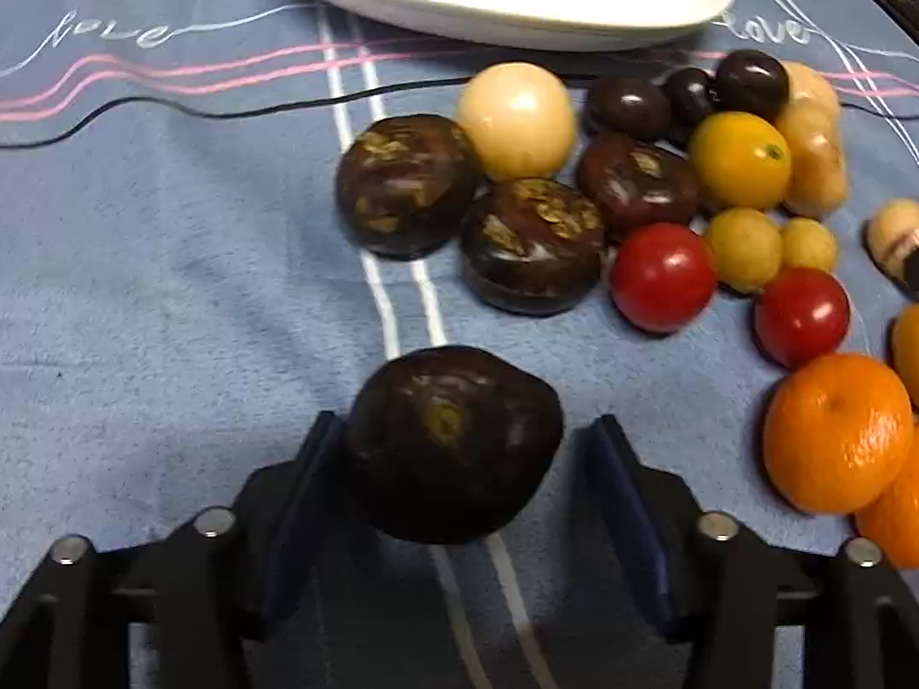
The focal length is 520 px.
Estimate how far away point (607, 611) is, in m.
0.102
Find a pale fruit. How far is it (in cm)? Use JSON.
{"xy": [745, 239], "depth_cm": 14.4}
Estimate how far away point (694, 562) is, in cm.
6.9
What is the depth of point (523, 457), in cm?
9.9
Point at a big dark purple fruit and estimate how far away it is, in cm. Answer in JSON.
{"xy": [533, 247], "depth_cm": 13.3}
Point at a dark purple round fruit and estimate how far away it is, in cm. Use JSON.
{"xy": [453, 435], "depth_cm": 9.6}
